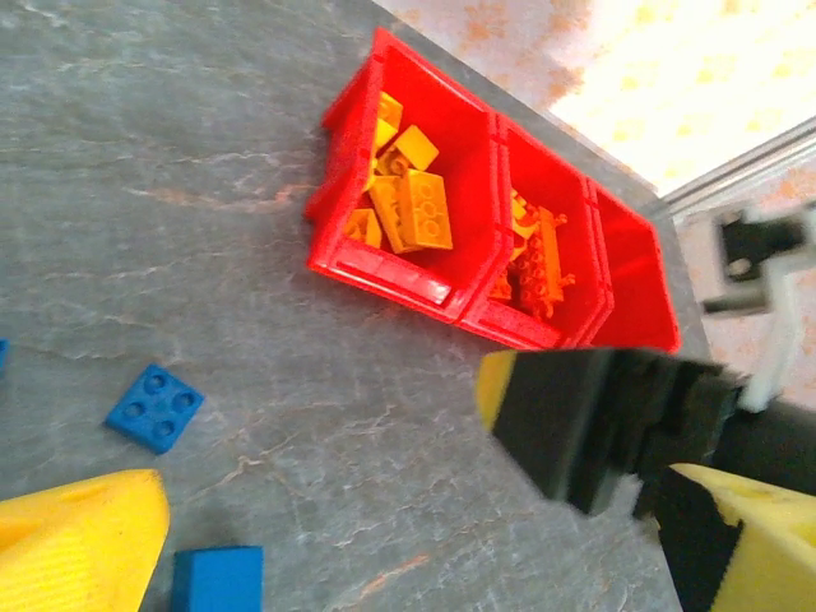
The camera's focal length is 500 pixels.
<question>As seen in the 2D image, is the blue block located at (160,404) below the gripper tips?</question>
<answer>No.</answer>
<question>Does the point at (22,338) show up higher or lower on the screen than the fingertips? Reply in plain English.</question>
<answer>The point at (22,338) is higher in the camera image.</answer>
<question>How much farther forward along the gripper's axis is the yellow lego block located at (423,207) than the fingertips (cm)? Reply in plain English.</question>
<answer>Along where the gripper points, the separation between its tips and the yellow lego block located at (423,207) is 30.5 cm.</answer>
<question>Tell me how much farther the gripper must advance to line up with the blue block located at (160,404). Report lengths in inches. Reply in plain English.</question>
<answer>The along-axis distance from the fingertips to the blue block located at (160,404) works out to 4.9 in.</answer>
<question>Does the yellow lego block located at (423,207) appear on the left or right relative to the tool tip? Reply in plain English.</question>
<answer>The lateral correction needed for the yellow lego block located at (423,207) is to the right.</answer>
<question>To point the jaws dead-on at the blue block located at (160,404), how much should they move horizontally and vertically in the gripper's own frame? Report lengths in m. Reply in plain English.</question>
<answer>The alignment correction needed for the blue block located at (160,404) in the gripper's own frame is 0.119 m left and 0.074 m down.</answer>
